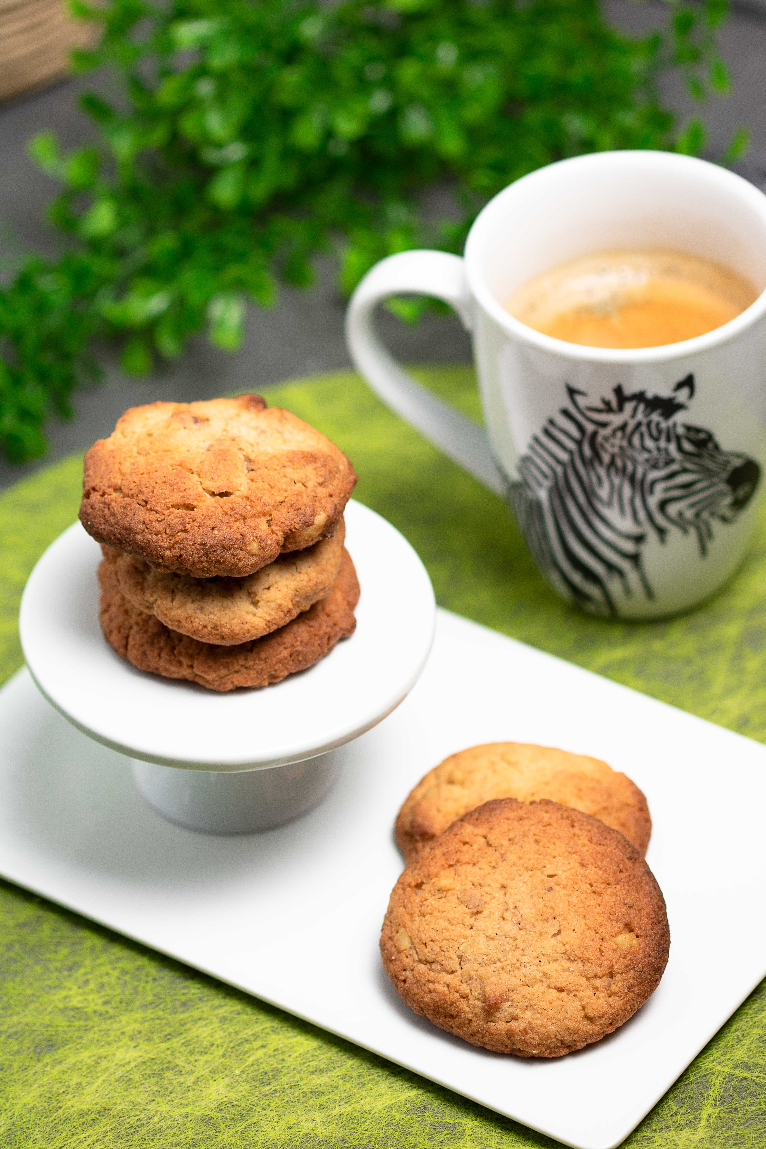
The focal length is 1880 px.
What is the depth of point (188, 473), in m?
0.419
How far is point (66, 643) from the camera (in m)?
0.440
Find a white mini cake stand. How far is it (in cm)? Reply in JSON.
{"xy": [240, 725], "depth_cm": 42.3}
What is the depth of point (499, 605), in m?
0.548
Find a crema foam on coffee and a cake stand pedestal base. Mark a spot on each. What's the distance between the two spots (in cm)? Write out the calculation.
Crema foam on coffee: pixel (632, 299), depth ~ 50.7 cm
Cake stand pedestal base: pixel (237, 794), depth ~ 46.8 cm
Offset across the image ~ 16.5 cm
Depth offset = 50.7 - 46.8 = 3.9 cm
Total distance = sqrt(offset across the image**2 + depth offset**2) = sqrt(16.5**2 + 3.9**2) = 17.0 cm
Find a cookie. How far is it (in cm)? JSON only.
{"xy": [527, 930], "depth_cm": 42.3}
